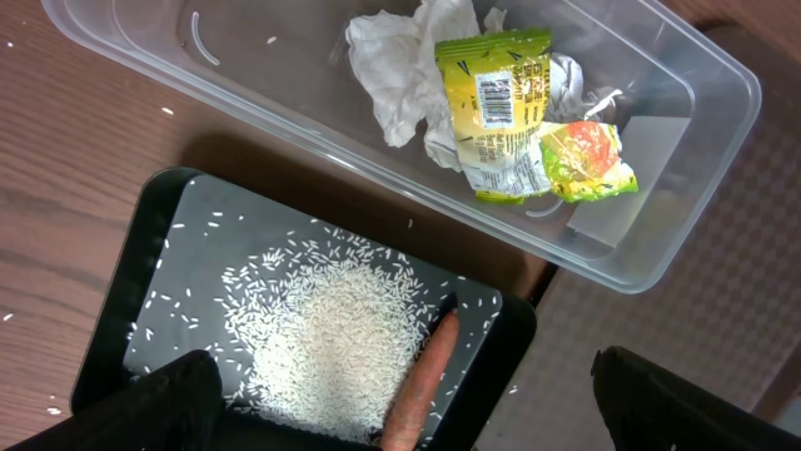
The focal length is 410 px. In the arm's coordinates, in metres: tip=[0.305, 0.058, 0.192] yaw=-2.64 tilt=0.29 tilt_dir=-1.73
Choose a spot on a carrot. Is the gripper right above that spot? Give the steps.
Carrot: at (409, 411)
Going straight down, the gripper lands at: (350, 209)
Error right in the picture ~ 0.041 m
Error up in the picture ~ -0.155 m
Picture right, in the arm's axes = (cos(yaw), sin(yaw)) = (cos(-2.64), sin(-2.64)) = (-0.877, -0.481)
Picture up, in the arm's axes = (-sin(yaw), cos(yaw)) = (0.481, -0.877)
Move = error right * picture right + error up * picture up = 0.041 * (-0.877, -0.481) + (-0.155) * (0.481, -0.877) = (-0.111, 0.116) m
Target = tip + move = (0.305, 0.058) + (-0.111, 0.116) = (0.194, 0.174) m
Distance to move = sqrt((-0.111)**2 + 0.116**2) = 0.161 m
Lined up (within 0.02 m)? 0.161 >= 0.02, so no
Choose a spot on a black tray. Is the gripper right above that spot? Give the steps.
Black tray: at (184, 193)
Going straight down, the gripper lands at: (350, 209)
Error right in the picture ~ -0.109 m
Error up in the picture ~ 0.014 m
Picture right, in the arm's axes = (cos(yaw), sin(yaw)) = (cos(-2.64), sin(-2.64)) = (-0.877, -0.481)
Picture up, in the arm's axes = (-sin(yaw), cos(yaw)) = (0.481, -0.877)
Move = error right * picture right + error up * picture up = -0.109 * (-0.877, -0.481) + 0.014 * (0.481, -0.877) = (0.102, 0.040) m
Target = tip + move = (0.305, 0.058) + (0.102, 0.040) = (0.407, 0.098) m
Distance to move = sqrt(0.102**2 + 0.040**2) = 0.110 m
Lined up (within 0.02 m)? 0.110 >= 0.02, so no
